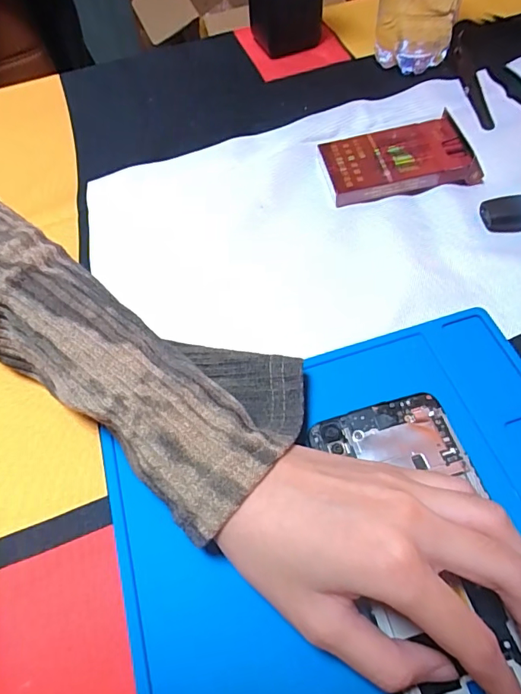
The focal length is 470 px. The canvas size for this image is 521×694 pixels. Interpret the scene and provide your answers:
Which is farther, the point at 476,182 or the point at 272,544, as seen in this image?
the point at 476,182

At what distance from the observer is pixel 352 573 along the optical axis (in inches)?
6.41

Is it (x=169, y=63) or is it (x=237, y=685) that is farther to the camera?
(x=169, y=63)

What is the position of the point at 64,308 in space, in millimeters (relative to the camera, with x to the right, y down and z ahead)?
(-97, -19, 233)

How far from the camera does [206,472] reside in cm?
19.3

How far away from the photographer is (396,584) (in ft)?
0.514

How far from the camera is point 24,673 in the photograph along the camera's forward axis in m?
0.198

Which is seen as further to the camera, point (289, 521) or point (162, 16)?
point (162, 16)

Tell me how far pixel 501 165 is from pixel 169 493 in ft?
1.057

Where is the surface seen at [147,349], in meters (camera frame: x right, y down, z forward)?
(-0.055, 0.001, 0.228)

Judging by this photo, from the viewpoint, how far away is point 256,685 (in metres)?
0.192

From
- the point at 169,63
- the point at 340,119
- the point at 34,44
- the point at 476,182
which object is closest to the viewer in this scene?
the point at 476,182

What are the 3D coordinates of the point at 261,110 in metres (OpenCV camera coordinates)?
(0.001, -0.197, 0.390)

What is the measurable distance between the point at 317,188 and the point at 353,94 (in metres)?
0.120

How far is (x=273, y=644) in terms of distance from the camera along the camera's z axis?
0.650 ft

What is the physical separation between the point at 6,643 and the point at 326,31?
527mm

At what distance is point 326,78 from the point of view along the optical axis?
41.4 cm

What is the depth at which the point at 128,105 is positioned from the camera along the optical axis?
0.423m

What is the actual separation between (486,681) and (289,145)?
345 millimetres

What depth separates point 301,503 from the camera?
18.3 cm

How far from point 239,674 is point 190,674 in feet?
0.068

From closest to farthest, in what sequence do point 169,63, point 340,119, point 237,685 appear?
point 237,685 → point 340,119 → point 169,63

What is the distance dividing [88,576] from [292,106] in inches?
14.64
